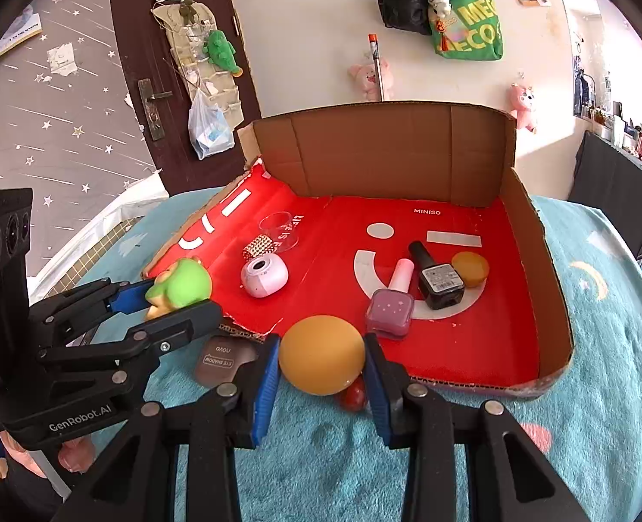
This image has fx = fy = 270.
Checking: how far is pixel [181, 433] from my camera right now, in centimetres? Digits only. 6.0
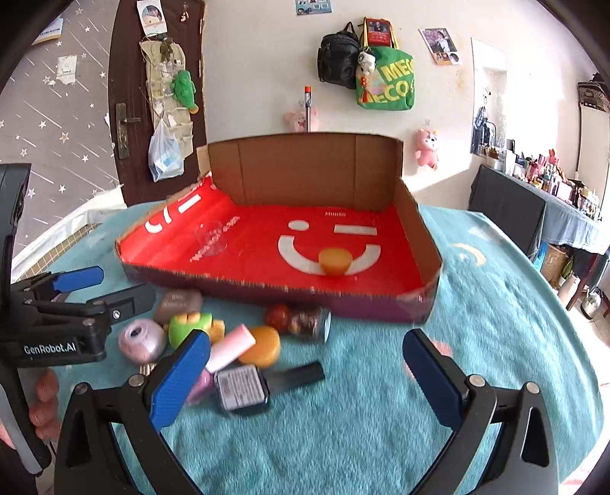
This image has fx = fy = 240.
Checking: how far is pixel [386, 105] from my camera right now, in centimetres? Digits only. 98.3
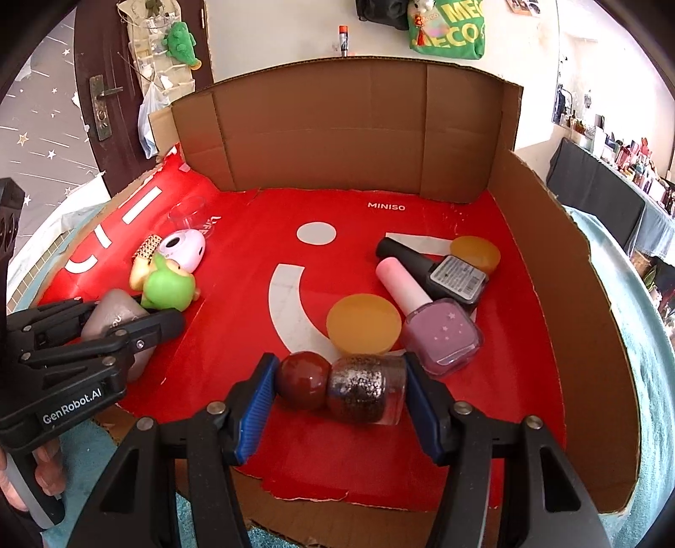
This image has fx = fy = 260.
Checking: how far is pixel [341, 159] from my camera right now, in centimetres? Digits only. 22.9
